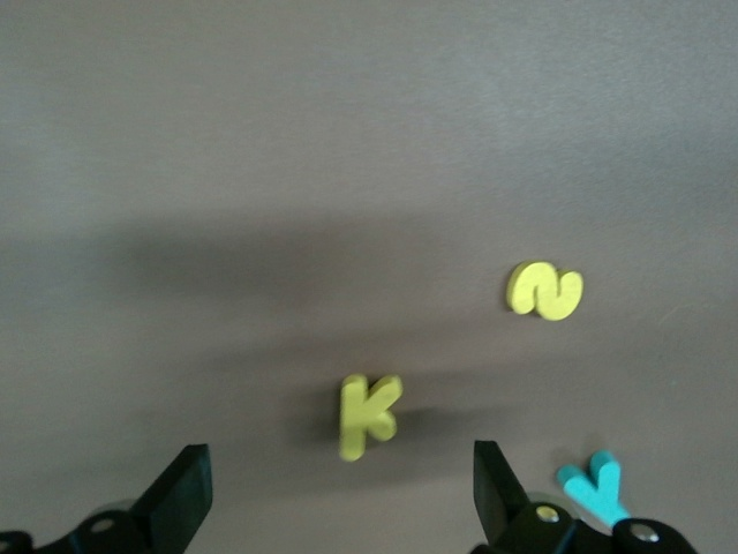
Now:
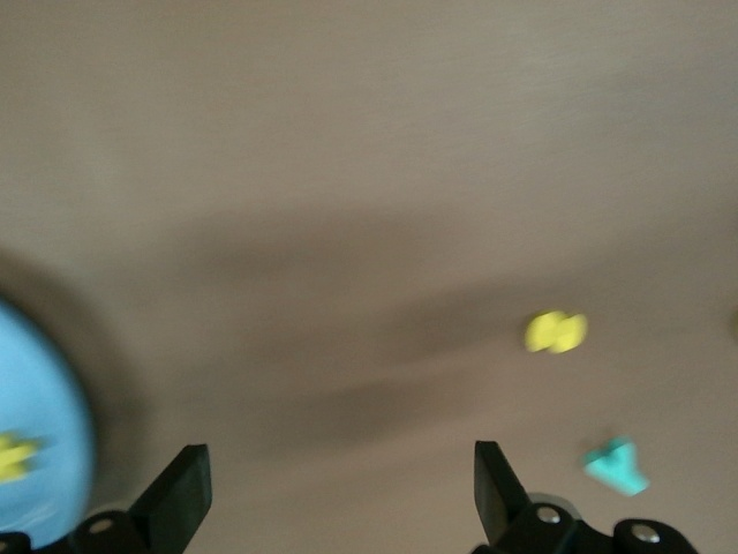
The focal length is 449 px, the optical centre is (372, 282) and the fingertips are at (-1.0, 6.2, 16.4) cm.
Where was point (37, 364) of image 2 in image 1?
out of view
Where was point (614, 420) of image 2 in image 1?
[599, 428]
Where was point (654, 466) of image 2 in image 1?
[642, 497]
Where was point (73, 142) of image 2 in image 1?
out of view
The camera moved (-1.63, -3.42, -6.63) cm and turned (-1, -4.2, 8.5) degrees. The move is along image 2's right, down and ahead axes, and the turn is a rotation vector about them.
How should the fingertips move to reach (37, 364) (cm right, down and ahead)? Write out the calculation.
In image 1: out of view, so can't triangulate
Estimated depth ≈ 22.9 cm
Right of the camera ≈ -17.3 cm
Down from the camera ≈ 4.2 cm
Offset = (right, down, depth) - fingertips = (-17.3, 4.2, 22.9) - (-1.0, 6.2, 16.4) = (-16.3, -2.0, 6.5) cm
Between the fingers? no
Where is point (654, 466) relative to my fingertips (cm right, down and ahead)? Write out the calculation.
In image 1: (642, 497)
Lens distortion: small
Without the rotation = (642, 497) rotated by (1, 4.2, -8.5) degrees = (717, 452)
Shift in x = 717 - 654 = 63 px
Pixels from centre = 717 - 372 = 345 px
Depth = (focal length · move right - pixels from centre · move ahead) / shift = (449 · (-1.63) - 345 · (-6.63)) / 63 = (-731.87 - (-2287.35)) / 63 = 1555.48 / 63 = 24.7 cm
Right of the camera ≈ 15.7 cm
Down from the camera ≈ 10.3 cm
Offset = (right, down, depth) - fingertips = (15.7, 10.3, 24.7) - (-1.0, 6.2, 16.4) = (16.7, 4.1, 8.3) cm
Between the fingers? no
